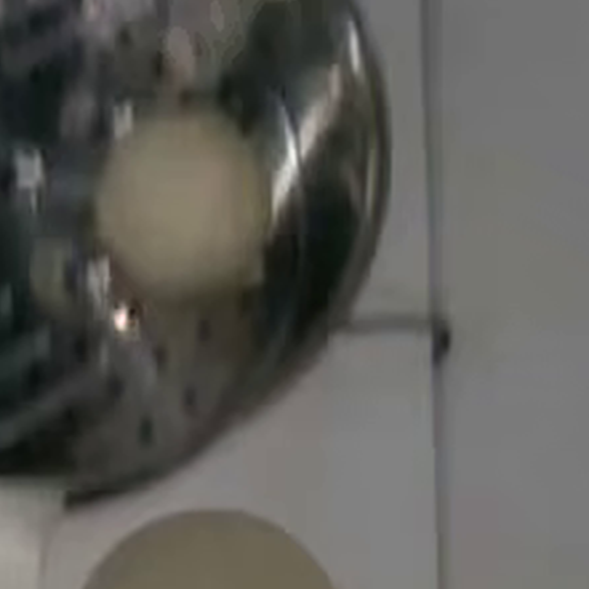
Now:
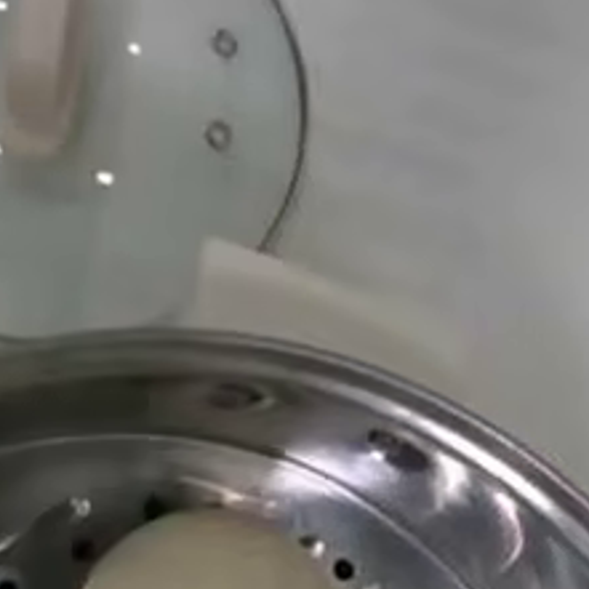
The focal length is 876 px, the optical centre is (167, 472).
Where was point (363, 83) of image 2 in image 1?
out of view
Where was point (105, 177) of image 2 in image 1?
out of view
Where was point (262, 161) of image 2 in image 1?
out of view
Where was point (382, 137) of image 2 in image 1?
out of view
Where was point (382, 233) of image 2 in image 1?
out of view
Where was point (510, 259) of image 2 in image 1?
out of view
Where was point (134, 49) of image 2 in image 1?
out of view
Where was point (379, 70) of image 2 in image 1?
out of view
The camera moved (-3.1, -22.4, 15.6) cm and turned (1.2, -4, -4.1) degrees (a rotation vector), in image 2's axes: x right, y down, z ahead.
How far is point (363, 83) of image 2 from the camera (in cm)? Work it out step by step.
In image 1: out of view, so can't triangulate
Depth ≈ 47.5 cm
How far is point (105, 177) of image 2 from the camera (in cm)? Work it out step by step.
In image 1: out of view, so can't triangulate
Depth ≈ 43.0 cm
